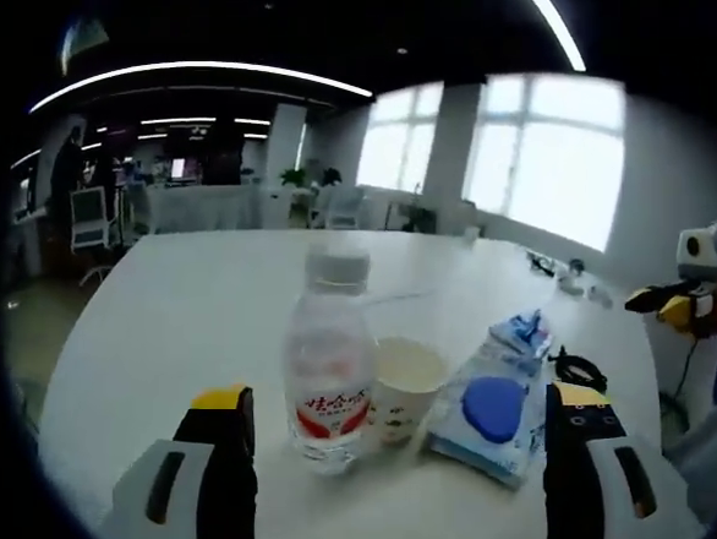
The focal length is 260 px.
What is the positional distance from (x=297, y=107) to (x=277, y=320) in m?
5.884

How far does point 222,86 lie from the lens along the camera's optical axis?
337.2 cm

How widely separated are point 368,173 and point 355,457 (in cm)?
457.1

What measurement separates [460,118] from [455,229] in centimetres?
208.5

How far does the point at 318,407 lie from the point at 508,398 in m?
0.245

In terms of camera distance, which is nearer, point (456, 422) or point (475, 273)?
point (456, 422)

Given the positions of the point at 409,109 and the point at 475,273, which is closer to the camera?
the point at 475,273

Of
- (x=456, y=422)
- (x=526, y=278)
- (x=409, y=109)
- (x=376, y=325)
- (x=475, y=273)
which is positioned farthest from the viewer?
(x=409, y=109)

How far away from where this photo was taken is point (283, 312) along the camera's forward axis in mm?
402

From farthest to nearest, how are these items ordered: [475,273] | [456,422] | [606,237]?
[606,237], [475,273], [456,422]

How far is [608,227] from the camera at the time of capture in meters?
1.433

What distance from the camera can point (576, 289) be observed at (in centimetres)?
73.2

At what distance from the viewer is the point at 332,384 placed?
0.125m

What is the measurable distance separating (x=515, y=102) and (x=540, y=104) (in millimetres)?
301

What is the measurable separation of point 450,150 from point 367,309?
306.5cm

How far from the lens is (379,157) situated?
13.365 ft

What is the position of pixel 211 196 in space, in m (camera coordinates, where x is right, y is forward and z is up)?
(-0.586, 0.877, 0.285)

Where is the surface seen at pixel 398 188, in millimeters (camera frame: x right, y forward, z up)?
(583, 3789, 1239)

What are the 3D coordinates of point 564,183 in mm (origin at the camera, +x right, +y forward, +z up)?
(1885, 1764, 843)

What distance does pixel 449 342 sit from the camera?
381mm

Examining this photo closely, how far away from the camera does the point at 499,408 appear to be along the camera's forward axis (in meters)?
0.231

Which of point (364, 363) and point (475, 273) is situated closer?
point (364, 363)

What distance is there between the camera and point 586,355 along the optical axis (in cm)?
34.6
